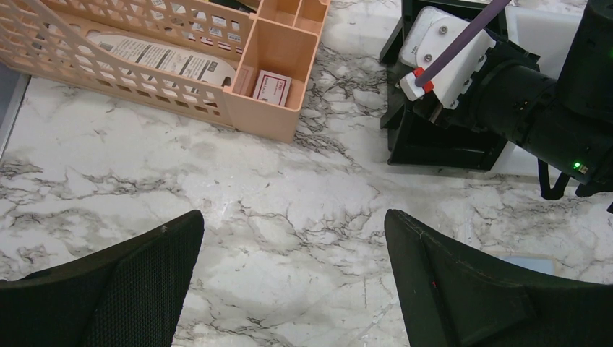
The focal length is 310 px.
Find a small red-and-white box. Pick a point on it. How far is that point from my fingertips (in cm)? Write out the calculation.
Where the fingertips would meet: at (294, 216), depth ≈ 14.9 cm
Small red-and-white box: at (272, 87), depth ≈ 35.7 cm
Forward = object depth - fingertip depth = 35.7 - 14.9 = 20.8 cm
Right of the fingertips ≈ -3.5 cm
Down from the fingertips ≈ -12.2 cm
Total distance = √(forward² + right² + down²) = √(20.8² + (-3.5)² + (-12.2)²) = 24.4 cm
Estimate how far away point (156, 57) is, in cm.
34.3
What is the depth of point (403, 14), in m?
0.331
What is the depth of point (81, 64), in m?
0.294
